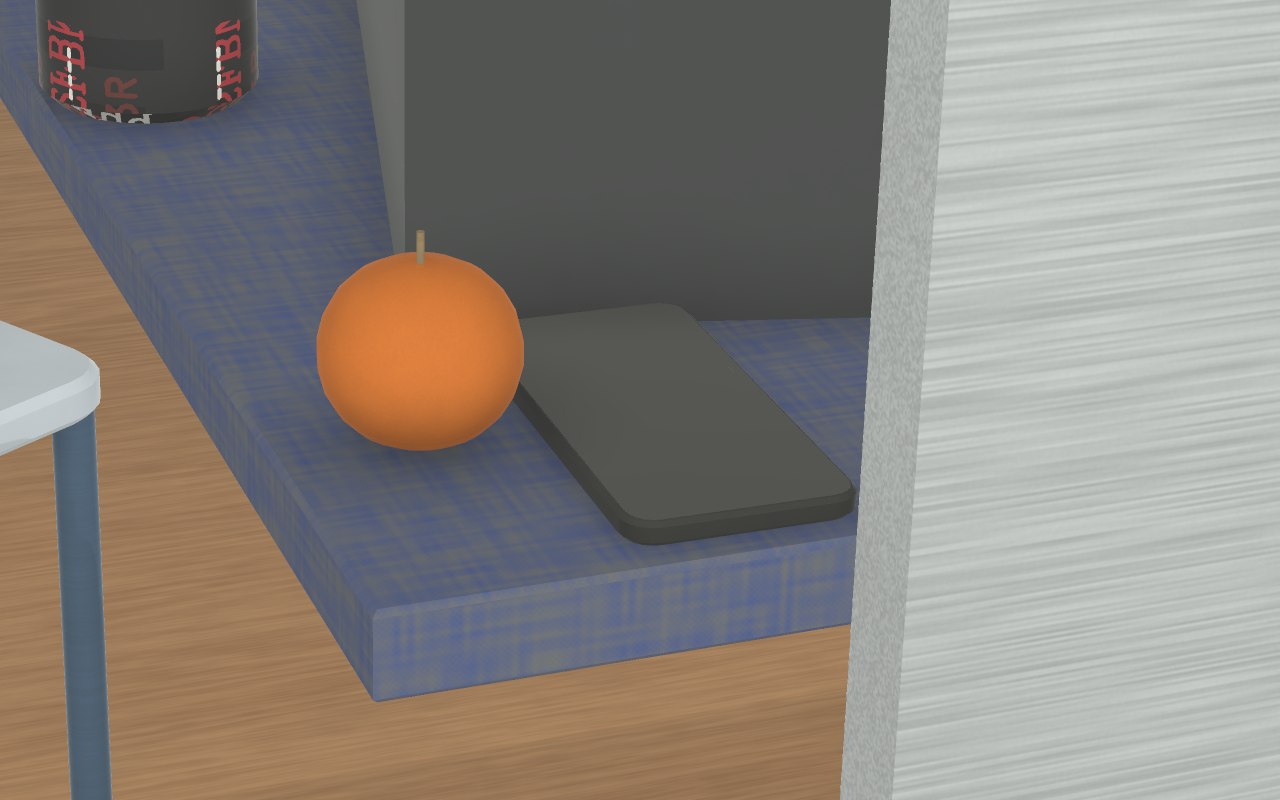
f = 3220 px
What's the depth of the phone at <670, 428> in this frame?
Roughly 997 millimeters.
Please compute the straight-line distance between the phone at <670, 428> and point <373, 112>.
It comes to 324 millimeters.
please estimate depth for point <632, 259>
Maybe 1084 millimeters.
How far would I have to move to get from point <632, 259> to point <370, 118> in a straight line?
~225 millimeters
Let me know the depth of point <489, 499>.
About 967 millimeters.
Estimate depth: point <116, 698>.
Approximately 2592 millimeters.
